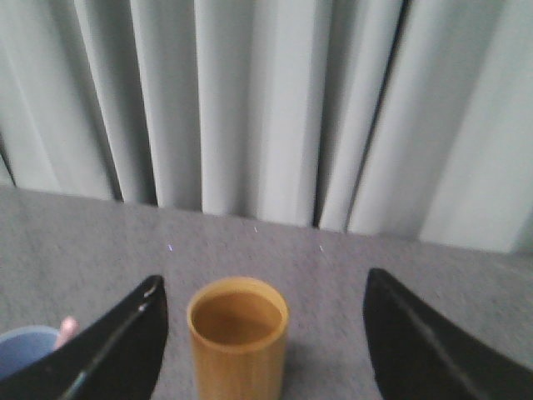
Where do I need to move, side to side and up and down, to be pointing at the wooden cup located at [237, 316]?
Translate 0.027 m to the left and 0.160 m down.
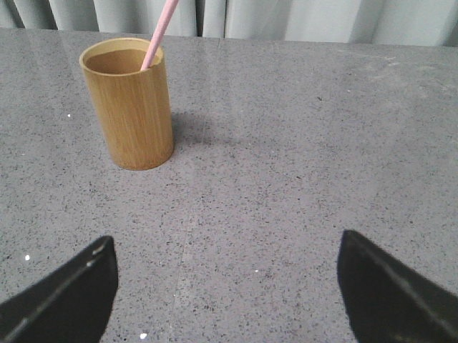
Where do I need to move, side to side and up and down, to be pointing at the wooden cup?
Translate 0.099 m to the left and 0.011 m up.
